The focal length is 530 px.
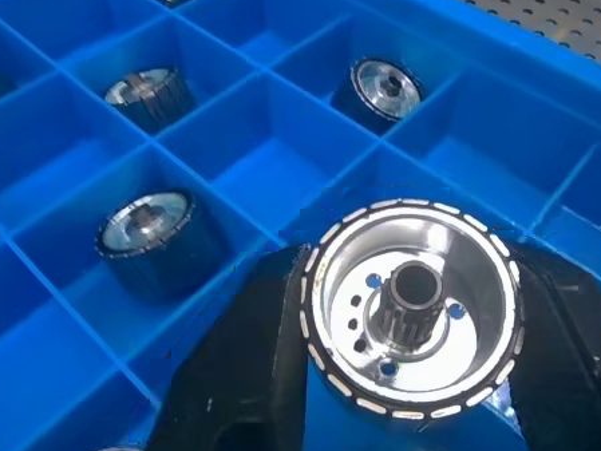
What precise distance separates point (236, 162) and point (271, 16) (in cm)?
8.7

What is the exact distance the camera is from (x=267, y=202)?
0.664ft

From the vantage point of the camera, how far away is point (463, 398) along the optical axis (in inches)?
3.15

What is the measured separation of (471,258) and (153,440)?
59mm

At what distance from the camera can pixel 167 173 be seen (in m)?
0.180

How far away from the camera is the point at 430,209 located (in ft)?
0.307

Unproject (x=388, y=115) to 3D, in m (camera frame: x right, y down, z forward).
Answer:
(0.033, -0.041, 0.194)

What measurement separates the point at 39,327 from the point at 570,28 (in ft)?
0.972

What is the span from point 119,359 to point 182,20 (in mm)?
143

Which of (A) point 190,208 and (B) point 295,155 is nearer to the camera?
(A) point 190,208

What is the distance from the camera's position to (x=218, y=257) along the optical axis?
176 mm

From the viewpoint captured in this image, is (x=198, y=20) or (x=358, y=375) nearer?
(x=358, y=375)

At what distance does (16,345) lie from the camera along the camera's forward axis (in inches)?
6.83

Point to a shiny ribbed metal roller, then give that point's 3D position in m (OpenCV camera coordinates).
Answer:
(408,311), at (0.017, 0.013, 0.081)

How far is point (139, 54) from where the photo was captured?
21.9 centimetres

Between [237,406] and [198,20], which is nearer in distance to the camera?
[237,406]

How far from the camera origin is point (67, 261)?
6.97 inches

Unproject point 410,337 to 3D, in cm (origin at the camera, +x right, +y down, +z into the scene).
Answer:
(1.8, 1.9, 8.6)
